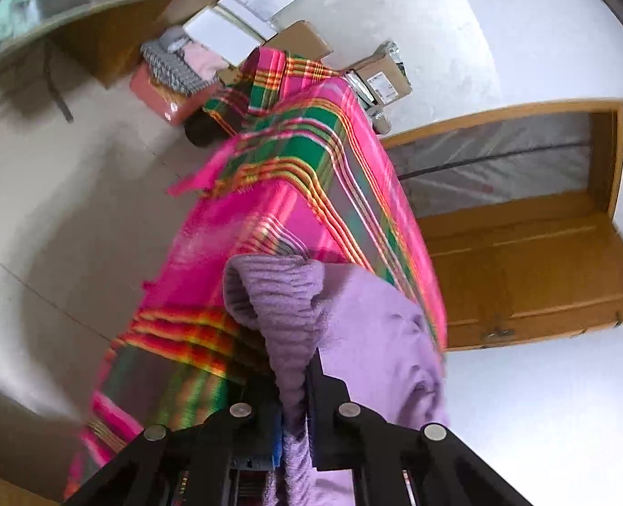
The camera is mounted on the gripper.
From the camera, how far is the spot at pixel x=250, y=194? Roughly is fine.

0.19 m

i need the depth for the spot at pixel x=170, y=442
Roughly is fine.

0.06 m

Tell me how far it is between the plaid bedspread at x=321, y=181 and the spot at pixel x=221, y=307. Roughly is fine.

0.14 m

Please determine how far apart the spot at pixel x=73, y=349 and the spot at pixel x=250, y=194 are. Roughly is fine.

0.71 m

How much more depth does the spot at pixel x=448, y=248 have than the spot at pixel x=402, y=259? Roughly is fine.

1.23 m

